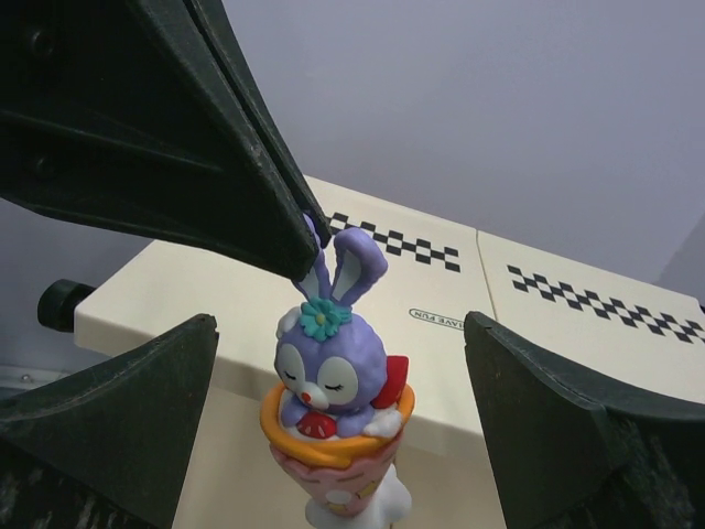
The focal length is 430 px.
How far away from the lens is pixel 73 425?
2.92 inches

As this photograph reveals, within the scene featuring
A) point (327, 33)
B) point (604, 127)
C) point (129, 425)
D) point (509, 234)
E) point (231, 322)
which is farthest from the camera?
point (509, 234)

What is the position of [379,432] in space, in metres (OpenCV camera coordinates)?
(0.007, 0.048, 0.126)

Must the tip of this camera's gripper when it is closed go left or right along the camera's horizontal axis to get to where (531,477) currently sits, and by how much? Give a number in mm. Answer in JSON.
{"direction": "right", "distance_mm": 44}

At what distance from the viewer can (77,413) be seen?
0.075 metres

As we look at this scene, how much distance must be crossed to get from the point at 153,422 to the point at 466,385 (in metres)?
0.173

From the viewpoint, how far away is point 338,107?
0.488 m

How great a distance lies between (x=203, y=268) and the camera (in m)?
0.256

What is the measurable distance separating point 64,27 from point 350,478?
0.443 ft

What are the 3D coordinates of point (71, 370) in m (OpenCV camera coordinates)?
(-0.436, 0.159, 0.655)

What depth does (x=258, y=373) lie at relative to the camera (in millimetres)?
206

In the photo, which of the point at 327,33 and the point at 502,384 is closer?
the point at 502,384

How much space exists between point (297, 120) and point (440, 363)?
1.157ft

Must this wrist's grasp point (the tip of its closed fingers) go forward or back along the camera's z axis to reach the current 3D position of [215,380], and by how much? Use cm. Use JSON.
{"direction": "forward", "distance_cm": 6.1}

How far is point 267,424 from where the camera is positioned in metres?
0.136

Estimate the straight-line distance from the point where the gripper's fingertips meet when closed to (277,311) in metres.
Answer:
0.103

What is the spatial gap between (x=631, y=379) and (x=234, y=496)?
31.1 cm

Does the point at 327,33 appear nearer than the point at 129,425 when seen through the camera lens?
No

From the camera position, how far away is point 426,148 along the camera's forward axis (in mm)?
516

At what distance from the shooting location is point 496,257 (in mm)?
381

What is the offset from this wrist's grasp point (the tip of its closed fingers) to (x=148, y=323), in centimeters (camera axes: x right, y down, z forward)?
(-9.5, 0.8, 6.0)

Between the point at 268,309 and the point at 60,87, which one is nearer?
the point at 60,87

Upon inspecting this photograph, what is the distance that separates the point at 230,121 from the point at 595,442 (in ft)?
0.320

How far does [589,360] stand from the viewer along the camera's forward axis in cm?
29.3

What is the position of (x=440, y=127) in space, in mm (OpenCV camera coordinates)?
(99, -163, 504)

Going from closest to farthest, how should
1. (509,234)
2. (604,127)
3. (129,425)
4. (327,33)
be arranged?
(129,425), (327,33), (604,127), (509,234)

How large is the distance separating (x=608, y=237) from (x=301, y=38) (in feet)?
1.582
